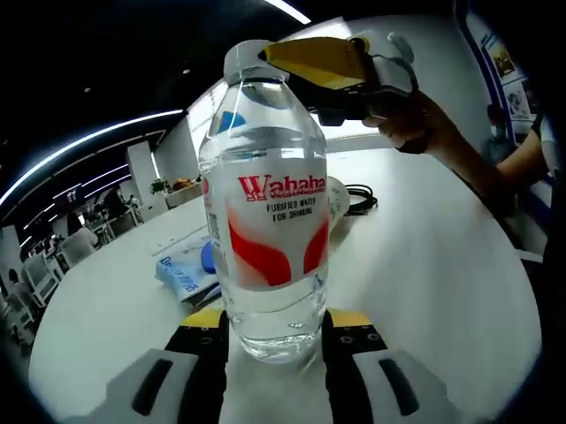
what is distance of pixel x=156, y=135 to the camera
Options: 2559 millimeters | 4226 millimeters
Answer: 4226 millimeters
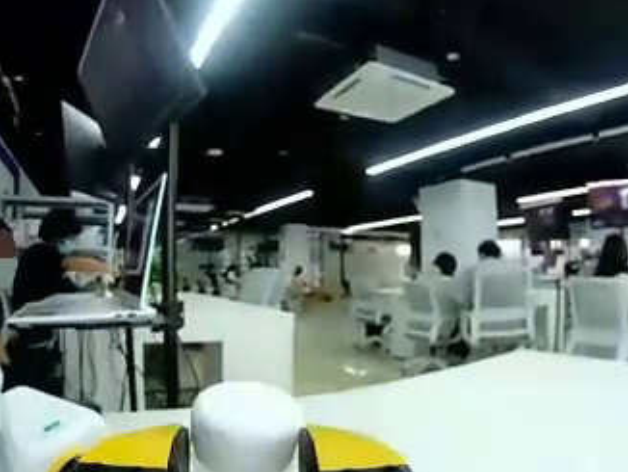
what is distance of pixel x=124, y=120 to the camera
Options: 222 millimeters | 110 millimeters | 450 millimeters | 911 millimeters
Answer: 911 millimeters
